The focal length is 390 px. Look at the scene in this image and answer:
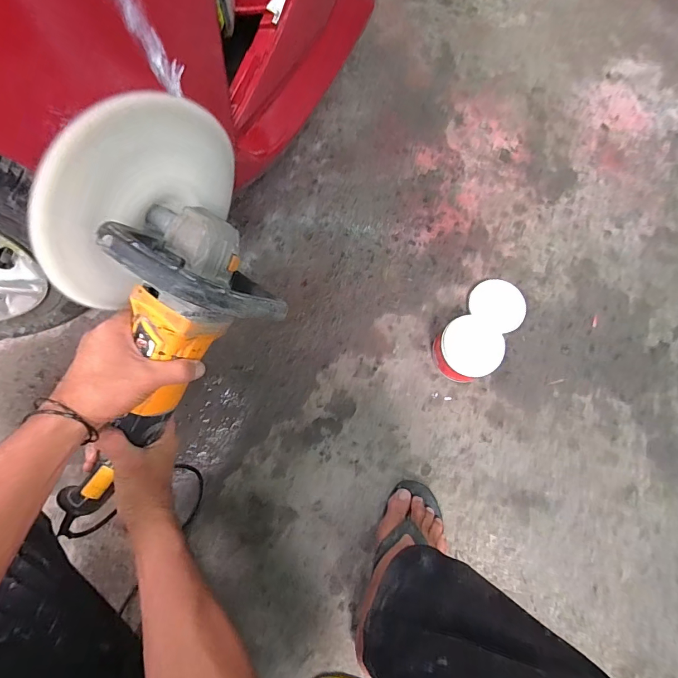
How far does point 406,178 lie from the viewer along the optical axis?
2.803ft

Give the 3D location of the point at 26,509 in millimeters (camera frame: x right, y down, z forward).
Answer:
(-251, 137, 313)

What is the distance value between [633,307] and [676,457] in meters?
0.294

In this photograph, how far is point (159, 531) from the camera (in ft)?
1.350

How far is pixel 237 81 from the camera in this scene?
0.465 metres

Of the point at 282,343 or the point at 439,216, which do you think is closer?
the point at 282,343

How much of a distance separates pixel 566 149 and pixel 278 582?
3.530 ft

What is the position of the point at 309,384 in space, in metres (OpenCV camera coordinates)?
(-0.055, 0.086, 0.728)

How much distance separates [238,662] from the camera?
1.087 feet

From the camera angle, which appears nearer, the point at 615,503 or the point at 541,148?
the point at 615,503

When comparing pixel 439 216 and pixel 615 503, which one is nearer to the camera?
pixel 615 503

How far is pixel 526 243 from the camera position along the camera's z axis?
82.8 centimetres

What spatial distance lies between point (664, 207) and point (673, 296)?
0.702ft

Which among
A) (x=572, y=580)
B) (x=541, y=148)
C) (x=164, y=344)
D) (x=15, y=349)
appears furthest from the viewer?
(x=541, y=148)

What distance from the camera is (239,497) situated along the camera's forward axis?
67.3 centimetres

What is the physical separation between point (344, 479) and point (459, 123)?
820mm

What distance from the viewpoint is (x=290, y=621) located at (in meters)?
0.620

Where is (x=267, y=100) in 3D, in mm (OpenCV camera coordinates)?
(-95, -316, 516)

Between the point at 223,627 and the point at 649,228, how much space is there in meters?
1.062

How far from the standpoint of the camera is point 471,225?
825mm

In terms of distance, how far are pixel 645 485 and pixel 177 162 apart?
89.4cm

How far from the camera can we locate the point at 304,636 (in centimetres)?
61.1

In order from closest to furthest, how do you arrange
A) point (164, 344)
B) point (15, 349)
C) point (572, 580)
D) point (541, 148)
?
point (164, 344), point (572, 580), point (15, 349), point (541, 148)
